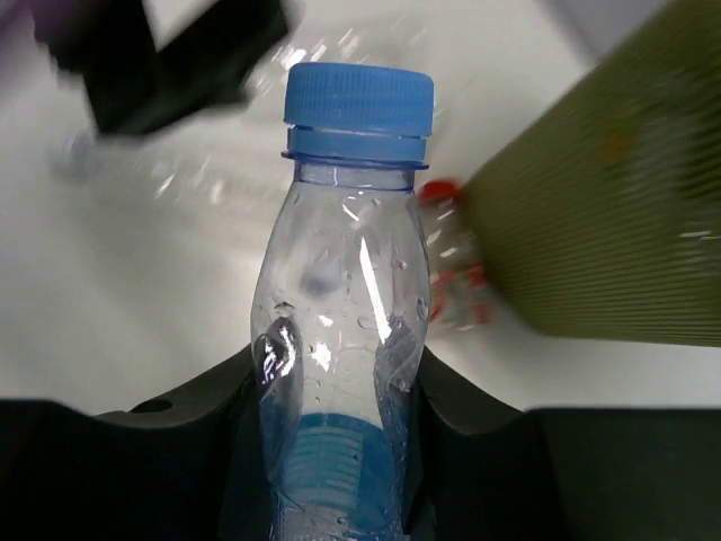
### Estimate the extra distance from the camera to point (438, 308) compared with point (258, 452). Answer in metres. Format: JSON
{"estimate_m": 0.296}

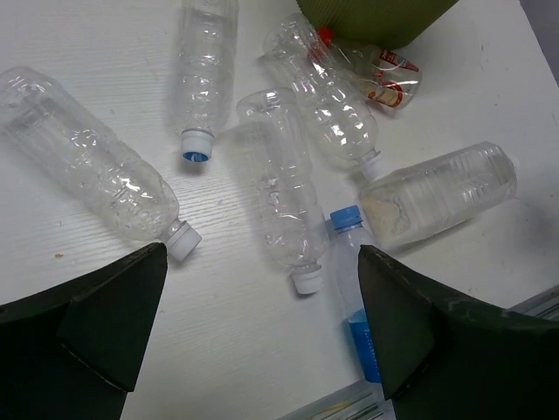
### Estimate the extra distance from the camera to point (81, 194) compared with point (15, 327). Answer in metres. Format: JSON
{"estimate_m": 0.225}

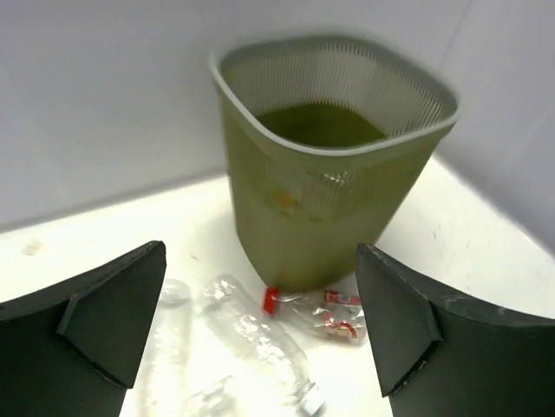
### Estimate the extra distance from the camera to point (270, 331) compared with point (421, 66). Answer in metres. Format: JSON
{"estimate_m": 0.067}

